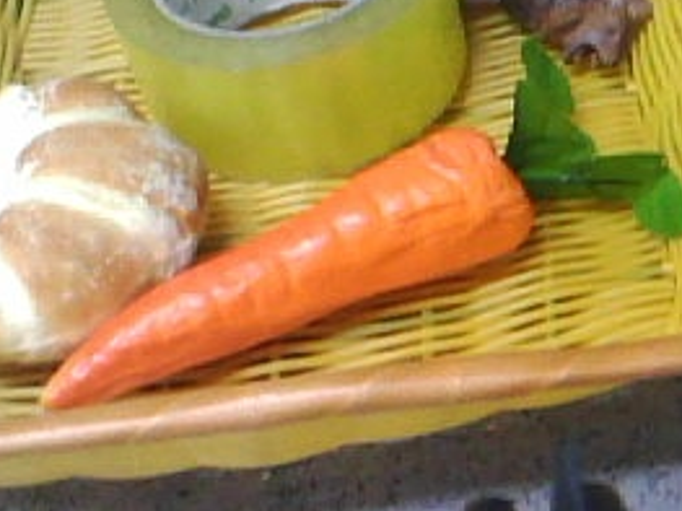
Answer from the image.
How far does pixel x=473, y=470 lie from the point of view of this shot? 13.8 in from the camera.
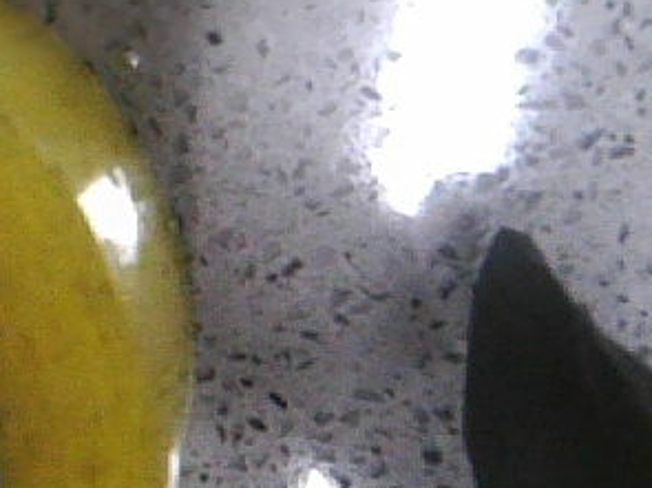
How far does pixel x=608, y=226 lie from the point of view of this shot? 5.5 in from the camera.
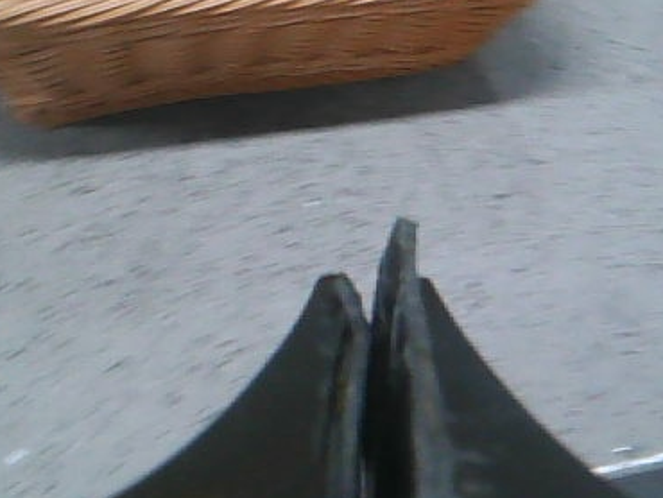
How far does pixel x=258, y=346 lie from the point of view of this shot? 9.6 in from the camera.
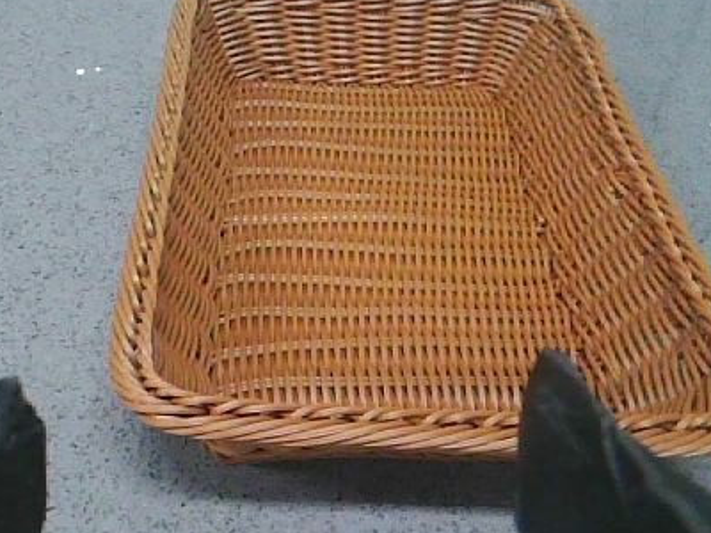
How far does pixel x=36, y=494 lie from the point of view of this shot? 4.2 in from the camera.
